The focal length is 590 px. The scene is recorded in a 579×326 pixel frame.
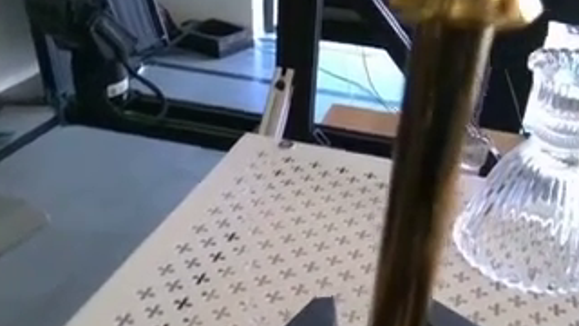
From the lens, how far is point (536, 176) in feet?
0.819

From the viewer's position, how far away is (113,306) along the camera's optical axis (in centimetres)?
23.0

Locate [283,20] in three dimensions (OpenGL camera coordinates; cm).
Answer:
(-0.5, 13.6, -59.0)

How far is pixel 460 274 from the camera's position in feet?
0.835

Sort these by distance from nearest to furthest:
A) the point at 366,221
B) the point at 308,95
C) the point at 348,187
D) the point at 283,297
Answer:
the point at 283,297
the point at 366,221
the point at 348,187
the point at 308,95

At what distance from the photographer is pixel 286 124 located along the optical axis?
628 mm

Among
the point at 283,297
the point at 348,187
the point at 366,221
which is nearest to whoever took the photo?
the point at 283,297

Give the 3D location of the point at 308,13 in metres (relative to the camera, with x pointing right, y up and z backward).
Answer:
(0.020, 0.142, -0.581)

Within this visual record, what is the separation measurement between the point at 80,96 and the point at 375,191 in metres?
0.499

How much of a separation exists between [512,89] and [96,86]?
67.2cm

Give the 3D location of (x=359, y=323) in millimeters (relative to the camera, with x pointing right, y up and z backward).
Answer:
(28, -63, -224)

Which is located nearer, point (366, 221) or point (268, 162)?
point (366, 221)

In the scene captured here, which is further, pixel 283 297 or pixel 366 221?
pixel 366 221

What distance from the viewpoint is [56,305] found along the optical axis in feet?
5.342

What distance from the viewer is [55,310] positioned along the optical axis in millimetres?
1606

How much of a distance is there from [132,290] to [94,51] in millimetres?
508

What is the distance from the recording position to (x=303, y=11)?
581mm

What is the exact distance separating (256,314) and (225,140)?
18.60 inches

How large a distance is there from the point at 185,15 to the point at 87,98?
9.880 ft

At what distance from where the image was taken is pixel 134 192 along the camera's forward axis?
216.1cm

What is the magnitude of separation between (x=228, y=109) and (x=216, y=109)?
1.5 cm

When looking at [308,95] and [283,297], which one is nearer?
[283,297]

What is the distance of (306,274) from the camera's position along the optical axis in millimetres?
252
